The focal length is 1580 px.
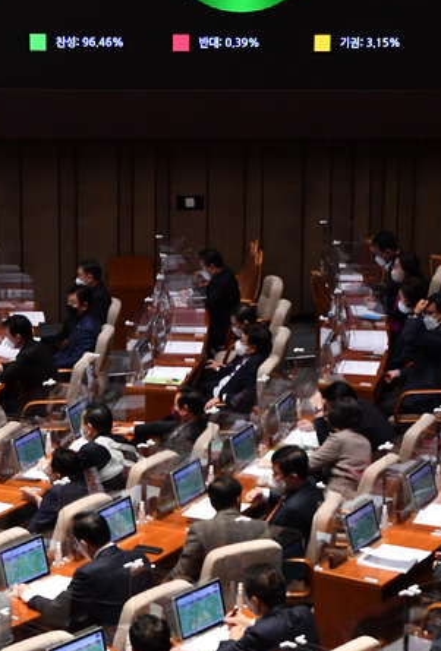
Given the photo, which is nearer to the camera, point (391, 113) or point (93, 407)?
point (93, 407)

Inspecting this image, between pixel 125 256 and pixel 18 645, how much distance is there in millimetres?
8159

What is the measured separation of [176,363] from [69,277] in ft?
11.5

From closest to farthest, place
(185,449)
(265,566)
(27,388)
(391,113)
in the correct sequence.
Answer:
1. (265,566)
2. (185,449)
3. (27,388)
4. (391,113)

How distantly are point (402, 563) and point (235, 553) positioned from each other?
0.92 metres

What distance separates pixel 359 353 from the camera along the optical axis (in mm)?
10673

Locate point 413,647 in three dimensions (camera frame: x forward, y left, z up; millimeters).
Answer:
(6234, -769, -1281)

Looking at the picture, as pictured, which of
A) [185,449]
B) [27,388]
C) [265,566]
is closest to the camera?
[265,566]

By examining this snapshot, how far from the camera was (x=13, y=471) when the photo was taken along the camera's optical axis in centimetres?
875

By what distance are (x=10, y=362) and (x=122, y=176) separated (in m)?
3.66

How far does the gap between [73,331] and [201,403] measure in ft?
9.03

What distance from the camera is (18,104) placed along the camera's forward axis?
13146mm

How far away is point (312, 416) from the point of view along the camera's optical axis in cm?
956

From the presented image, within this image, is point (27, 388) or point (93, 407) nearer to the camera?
point (93, 407)

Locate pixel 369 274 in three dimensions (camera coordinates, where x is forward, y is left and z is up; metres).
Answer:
(12.63, -1.20, 0.41)

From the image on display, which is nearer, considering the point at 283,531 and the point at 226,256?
the point at 283,531

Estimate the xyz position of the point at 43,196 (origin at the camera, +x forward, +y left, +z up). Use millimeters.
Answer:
(14148, 1586, 1153)

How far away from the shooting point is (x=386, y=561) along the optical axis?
7424 mm

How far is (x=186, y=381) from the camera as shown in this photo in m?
10.8

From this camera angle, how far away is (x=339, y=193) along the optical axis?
46.7 ft

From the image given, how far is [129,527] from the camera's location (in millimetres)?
7870

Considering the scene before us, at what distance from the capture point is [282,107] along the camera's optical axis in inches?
523

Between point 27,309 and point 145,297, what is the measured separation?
1892 millimetres
